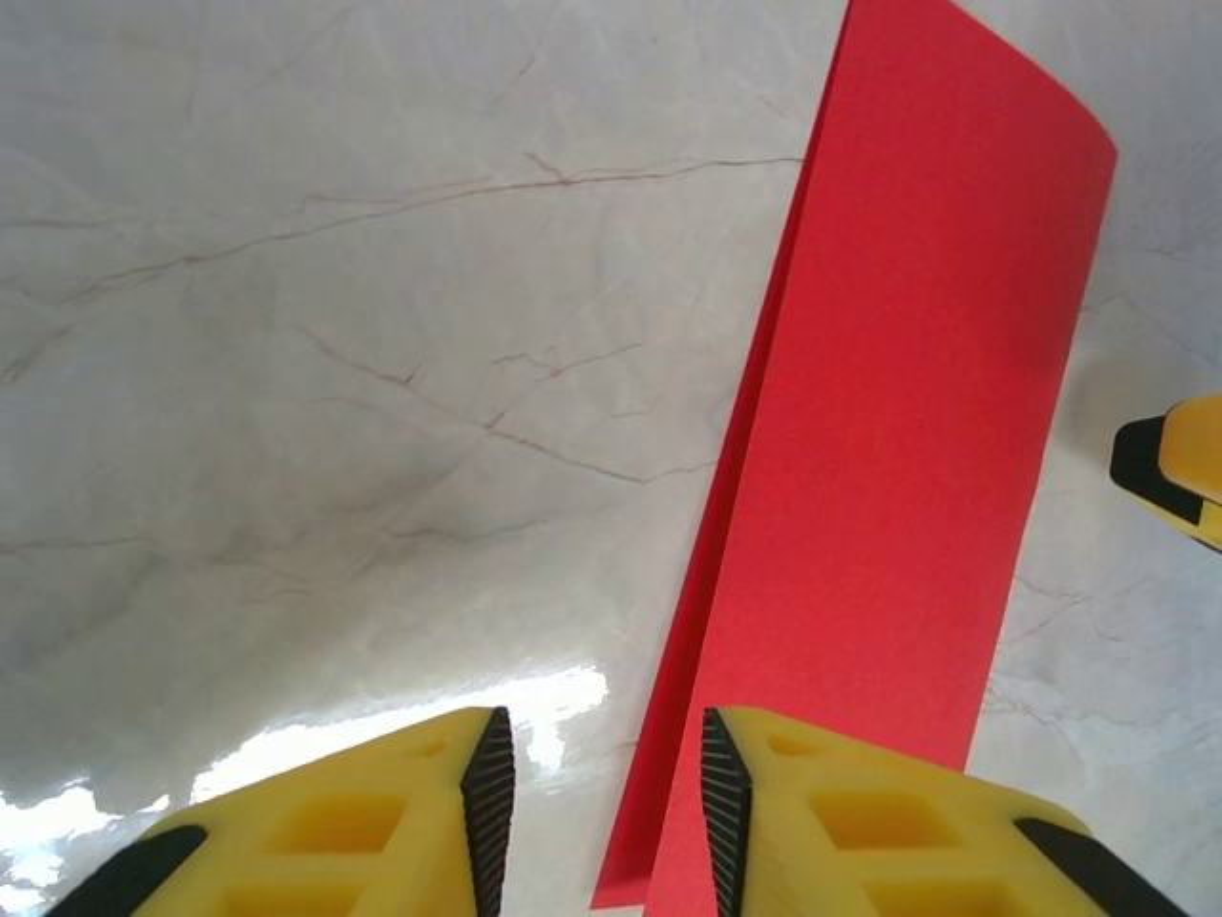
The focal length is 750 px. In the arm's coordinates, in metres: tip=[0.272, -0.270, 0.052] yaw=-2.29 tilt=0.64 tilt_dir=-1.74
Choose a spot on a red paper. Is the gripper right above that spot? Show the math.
Red paper: pixel (951, 209)
Going straight down, the gripper lands at: (492, 654)
Gap right in the image ≈ 0.106 m
Gap up in the image ≈ 0.078 m
Image right, in the arm's axes = (cos(yaw), sin(yaw)) = (cos(-2.29), sin(-2.29)) = (-0.659, -0.752)
Image up, in the arm's axes = (-sin(yaw), cos(yaw)) = (0.752, -0.659)
Move = gap right * image right + gap up * image up = 0.106 * (-0.659, -0.752) + 0.078 * (0.752, -0.659) = (-0.011, -0.131) m
Target = tip + move = (0.272, -0.270) + (-0.011, -0.131) = (0.261, -0.401) m
Distance to move = sqrt((-0.011)^2 + (-0.131)^2) = 0.131 m
Lined up (within 0.02 m)? 0.131 >= 0.02, so no
